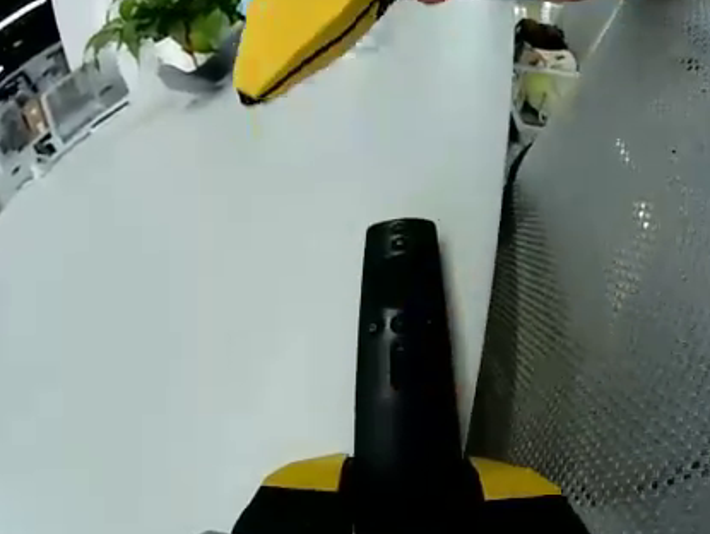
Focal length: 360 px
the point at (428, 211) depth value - 8 inches
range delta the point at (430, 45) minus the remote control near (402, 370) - 15 inches
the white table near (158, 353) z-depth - 7 inches
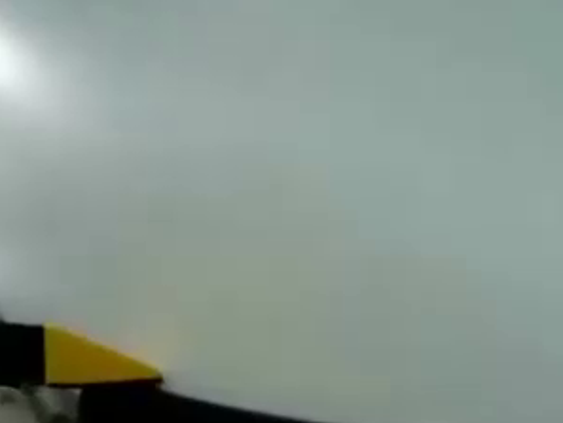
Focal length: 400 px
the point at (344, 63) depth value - 7 inches
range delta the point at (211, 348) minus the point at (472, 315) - 1 inch
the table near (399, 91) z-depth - 7 inches
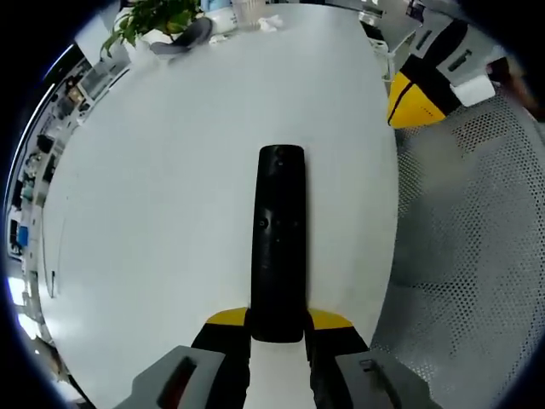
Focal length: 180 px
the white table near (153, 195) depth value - 6 inches
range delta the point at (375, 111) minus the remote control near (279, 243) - 2 inches
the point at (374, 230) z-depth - 5 inches
